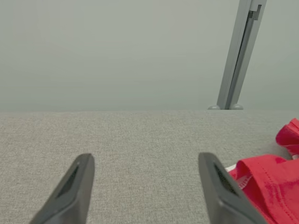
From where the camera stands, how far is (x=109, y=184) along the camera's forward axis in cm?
24.8

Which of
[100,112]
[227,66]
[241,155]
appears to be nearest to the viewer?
[241,155]

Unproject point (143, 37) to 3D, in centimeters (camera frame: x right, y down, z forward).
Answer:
(-1.2, -17.5, 64.2)

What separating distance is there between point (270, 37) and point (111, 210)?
0.647 m

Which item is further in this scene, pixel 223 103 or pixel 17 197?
pixel 223 103

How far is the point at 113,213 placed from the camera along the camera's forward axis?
0.709 ft

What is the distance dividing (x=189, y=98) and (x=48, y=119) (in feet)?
1.441

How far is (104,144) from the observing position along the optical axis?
314 millimetres

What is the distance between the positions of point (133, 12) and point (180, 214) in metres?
0.510

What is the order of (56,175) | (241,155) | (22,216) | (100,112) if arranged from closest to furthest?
(22,216) < (56,175) < (241,155) < (100,112)

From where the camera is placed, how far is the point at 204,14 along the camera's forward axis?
2.090 feet

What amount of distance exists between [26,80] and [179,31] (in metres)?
0.389

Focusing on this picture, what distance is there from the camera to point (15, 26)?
599 millimetres

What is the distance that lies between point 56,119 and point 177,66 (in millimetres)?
391

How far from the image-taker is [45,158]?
0.282 metres

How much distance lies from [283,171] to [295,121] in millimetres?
78

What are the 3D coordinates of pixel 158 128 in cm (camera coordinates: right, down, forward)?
(1.4, 2.4, 35.9)

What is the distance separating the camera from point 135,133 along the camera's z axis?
0.344 meters

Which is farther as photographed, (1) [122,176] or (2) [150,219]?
(1) [122,176]

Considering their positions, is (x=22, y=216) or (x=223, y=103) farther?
(x=223, y=103)

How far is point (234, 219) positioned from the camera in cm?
7.1

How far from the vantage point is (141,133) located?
344 mm

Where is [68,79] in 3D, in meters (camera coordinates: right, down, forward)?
(-0.200, -0.079, 0.665)
